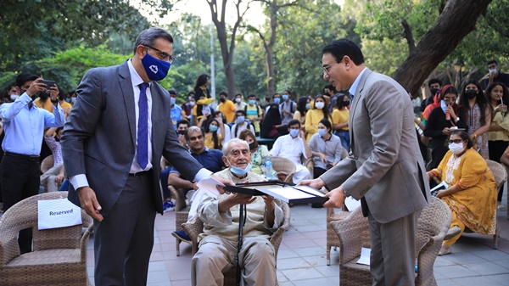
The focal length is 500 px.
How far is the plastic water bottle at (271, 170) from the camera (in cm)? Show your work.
Edges: (267, 158), (272, 180)
Actual size: about 32.6 cm
Size in pixels = sqrt((272 - 267)^2 + (180 - 158)^2) = 23 px
Depth = focal length * actual size / size in pixels = 500 * 32.6 / 23 = 708.7 cm
